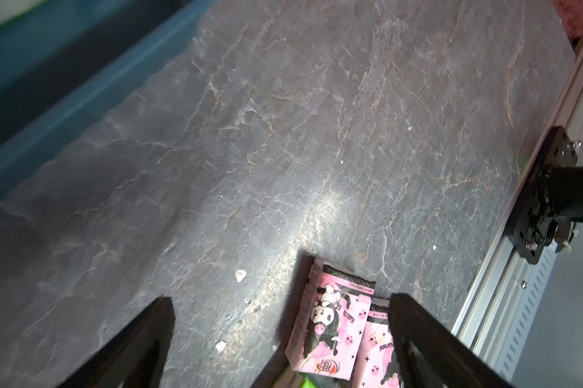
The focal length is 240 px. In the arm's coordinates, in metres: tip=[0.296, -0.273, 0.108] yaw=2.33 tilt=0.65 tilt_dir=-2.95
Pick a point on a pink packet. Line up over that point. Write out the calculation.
Pink packet: pixel (336, 300)
Going straight down, the gripper lands at: (233, 249)
Error right in the picture ≈ 0.072 m
Error up in the picture ≈ -0.036 m
Picture right, in the arm's axes = (cos(yaw), sin(yaw)) = (cos(2.33), sin(2.33)) = (-0.688, 0.725)
Picture up, in the arm's axes = (-sin(yaw), cos(yaw)) = (-0.725, -0.688)
Move = error right × picture right + error up × picture up = 0.072 × (-0.688, 0.725) + (-0.036) × (-0.725, -0.688) = (-0.023, 0.077) m
New position = tip + move = (0.296, -0.273) + (-0.023, 0.077) = (0.273, -0.196) m
Length of the move = √((-0.023)² + 0.077²) = 0.080 m
Lined up already (within 0.02 m)? 0.080 ≥ 0.02, so no
